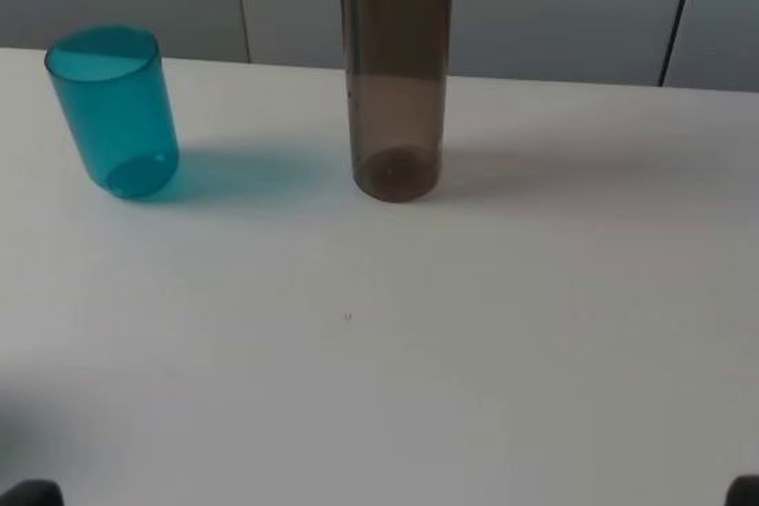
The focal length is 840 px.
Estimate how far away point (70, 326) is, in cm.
49.1
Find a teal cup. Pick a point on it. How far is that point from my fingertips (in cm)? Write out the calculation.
Where the fingertips would meet: pixel (383, 498), depth ≈ 12.0 cm
Teal cup: pixel (113, 110), depth ≈ 52.0 cm
Forward = object depth - fingertip depth = 52.0 - 12.0 = 40.0 cm
Right of the fingertips ≈ -15.8 cm
Down from the fingertips ≈ -14.0 cm
Total distance = sqrt(forward^2 + right^2 + down^2) = sqrt(40.0^2 + (-15.8)^2 + (-14.0)^2) = 45.2 cm
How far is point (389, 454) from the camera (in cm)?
42.8
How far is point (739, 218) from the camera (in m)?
0.55
